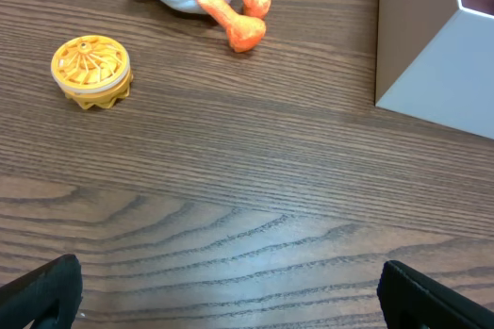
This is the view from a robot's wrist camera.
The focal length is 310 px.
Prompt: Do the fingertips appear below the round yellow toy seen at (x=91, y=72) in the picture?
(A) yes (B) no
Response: (A)

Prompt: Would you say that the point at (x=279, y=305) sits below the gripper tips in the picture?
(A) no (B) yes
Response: (B)

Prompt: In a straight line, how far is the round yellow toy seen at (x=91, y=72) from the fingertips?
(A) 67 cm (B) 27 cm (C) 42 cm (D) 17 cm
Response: (D)

